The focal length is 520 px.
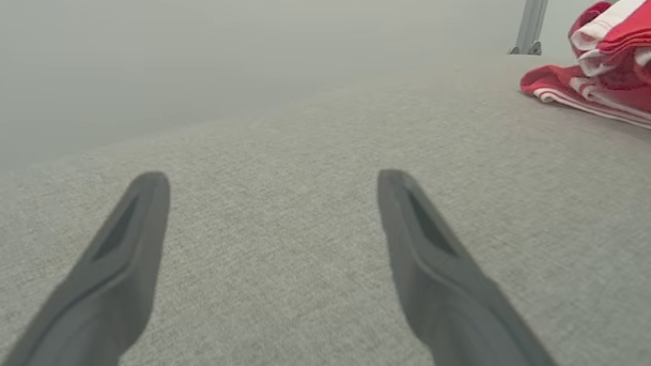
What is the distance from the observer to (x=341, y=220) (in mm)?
223

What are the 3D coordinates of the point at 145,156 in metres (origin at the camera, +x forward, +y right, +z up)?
(0.279, -0.098, 0.014)

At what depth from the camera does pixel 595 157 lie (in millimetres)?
299

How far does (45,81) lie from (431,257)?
1.794 ft

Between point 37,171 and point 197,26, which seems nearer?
point 37,171

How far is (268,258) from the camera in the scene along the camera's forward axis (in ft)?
0.650

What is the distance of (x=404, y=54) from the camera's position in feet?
2.777

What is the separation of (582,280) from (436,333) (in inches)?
5.60

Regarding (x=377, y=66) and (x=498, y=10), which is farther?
(x=498, y=10)

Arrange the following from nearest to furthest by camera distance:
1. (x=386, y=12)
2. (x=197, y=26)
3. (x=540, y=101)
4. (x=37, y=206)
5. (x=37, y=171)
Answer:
(x=37, y=206)
(x=37, y=171)
(x=540, y=101)
(x=197, y=26)
(x=386, y=12)

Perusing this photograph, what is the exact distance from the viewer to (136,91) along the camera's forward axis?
58.9 centimetres

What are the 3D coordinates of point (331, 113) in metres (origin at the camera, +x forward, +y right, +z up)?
(0.345, 0.004, 0.046)

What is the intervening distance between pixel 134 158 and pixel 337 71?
53.0cm

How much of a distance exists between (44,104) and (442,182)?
453mm

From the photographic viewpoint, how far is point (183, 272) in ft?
0.619

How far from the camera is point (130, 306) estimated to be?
75mm

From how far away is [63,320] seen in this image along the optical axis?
0.065 m

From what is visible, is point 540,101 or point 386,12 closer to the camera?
point 540,101

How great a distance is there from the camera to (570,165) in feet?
0.946

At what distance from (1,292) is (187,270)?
0.064 meters

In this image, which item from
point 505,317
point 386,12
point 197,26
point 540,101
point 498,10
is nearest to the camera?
point 505,317

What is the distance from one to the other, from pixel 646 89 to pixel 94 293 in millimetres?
359

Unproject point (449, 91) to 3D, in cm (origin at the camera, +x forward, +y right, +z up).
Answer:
(40.1, 9.3, 6.9)
